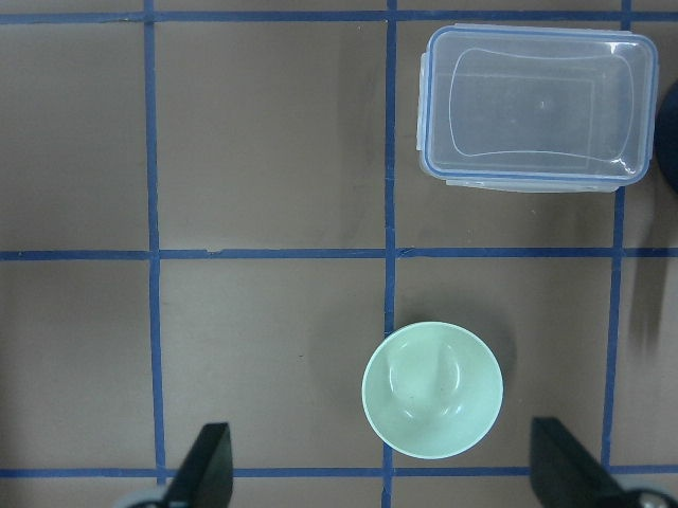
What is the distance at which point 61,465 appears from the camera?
536mm

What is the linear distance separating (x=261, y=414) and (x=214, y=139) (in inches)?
11.63

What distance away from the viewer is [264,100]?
502 millimetres

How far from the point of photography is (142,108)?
502 mm

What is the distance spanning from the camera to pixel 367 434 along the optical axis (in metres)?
0.534

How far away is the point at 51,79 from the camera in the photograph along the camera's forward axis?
1.639ft

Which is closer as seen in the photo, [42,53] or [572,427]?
[42,53]

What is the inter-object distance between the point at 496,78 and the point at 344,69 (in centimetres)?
15.3

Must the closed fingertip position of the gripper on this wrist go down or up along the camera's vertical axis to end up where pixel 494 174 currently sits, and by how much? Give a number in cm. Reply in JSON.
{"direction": "up", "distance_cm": 12.8}

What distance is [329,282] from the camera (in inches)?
20.42

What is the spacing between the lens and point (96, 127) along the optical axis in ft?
1.654

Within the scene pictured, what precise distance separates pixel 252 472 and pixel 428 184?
364mm

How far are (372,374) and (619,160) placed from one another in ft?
0.985

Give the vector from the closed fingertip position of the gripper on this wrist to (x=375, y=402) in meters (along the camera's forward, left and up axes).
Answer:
(0.334, -0.023, -0.092)

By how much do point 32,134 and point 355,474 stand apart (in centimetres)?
49.4

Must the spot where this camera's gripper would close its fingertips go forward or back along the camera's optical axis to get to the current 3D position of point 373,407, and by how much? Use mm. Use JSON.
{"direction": "forward", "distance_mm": 327}

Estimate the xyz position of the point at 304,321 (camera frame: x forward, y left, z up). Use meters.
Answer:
(0.523, 0.039, -0.071)

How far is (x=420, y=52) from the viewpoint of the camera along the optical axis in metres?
0.497

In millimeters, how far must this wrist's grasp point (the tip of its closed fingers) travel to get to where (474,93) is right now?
350

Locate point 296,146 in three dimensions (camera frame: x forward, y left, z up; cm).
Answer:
(50.6, 4.6, 11.0)

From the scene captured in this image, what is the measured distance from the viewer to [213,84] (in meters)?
0.500

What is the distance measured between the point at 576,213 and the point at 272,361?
35.5 cm

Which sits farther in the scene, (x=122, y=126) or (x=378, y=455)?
(x=378, y=455)

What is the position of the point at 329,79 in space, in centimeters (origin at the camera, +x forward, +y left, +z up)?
(50.0, 1.1, 17.7)

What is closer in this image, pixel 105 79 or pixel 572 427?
pixel 105 79
